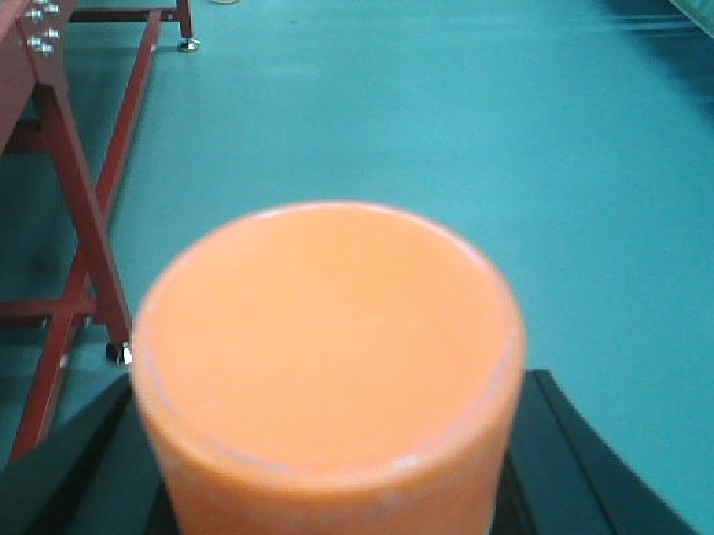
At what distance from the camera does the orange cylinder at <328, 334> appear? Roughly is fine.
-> 0.1m
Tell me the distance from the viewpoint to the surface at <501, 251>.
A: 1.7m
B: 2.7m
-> A
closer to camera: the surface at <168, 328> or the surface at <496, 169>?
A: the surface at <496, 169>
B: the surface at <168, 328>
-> B
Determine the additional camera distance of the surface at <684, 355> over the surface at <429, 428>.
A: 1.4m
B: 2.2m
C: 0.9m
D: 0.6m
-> A
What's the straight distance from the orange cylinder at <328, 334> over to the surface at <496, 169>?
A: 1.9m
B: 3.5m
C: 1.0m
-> A
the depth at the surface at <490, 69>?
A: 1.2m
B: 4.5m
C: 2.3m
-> C
